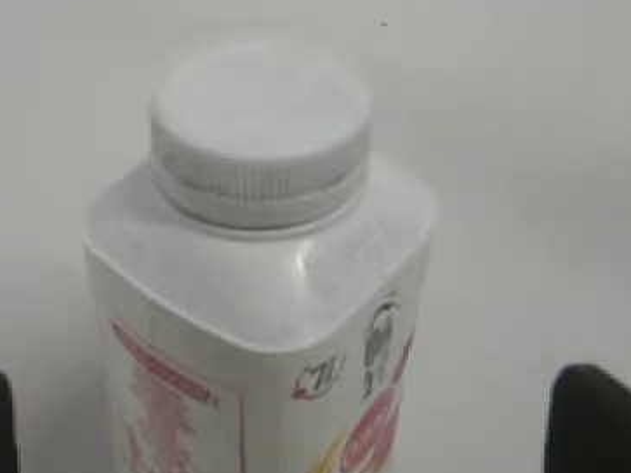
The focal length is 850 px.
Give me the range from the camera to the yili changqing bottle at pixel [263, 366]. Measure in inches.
5.9 in.

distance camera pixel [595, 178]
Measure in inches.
11.9 in.

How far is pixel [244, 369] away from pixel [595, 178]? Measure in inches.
7.5 in.

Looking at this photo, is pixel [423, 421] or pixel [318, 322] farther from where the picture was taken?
Pixel [423, 421].

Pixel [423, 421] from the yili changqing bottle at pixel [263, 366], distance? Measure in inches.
3.7 in.

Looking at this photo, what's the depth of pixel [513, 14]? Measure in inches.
15.1 in.

